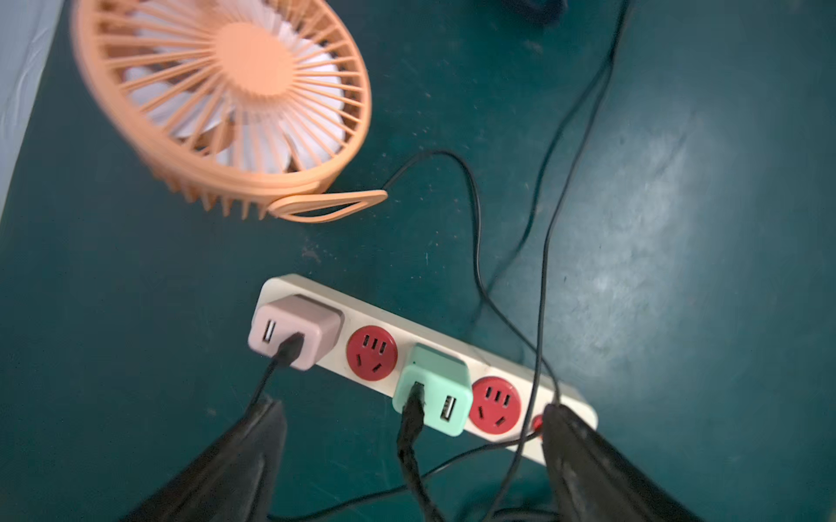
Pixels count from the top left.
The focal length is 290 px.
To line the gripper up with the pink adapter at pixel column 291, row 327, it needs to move 6.8 centimeters left.
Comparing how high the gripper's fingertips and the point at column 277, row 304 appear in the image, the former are lower.
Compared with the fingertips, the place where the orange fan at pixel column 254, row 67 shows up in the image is higher.
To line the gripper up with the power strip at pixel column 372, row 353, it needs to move 2.9 centimeters left.
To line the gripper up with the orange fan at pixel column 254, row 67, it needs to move 8.0 centimeters left.
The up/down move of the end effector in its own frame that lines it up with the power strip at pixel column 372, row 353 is 6.2 centimeters down.
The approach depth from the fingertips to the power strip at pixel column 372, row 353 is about 9.0 centimeters.
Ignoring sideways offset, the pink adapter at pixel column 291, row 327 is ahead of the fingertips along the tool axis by 6.4 centimeters.
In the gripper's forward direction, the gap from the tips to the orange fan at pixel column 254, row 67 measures 10.7 centimeters.
